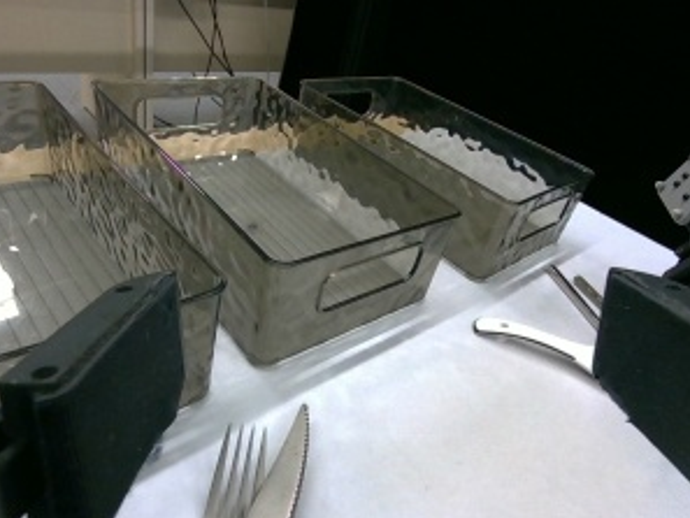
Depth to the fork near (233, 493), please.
22.7 centimetres
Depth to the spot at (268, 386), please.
28.1 centimetres
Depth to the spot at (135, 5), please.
140.0 centimetres
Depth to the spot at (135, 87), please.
40.7 centimetres
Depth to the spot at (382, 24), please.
124.9 centimetres
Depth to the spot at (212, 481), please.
22.7 centimetres
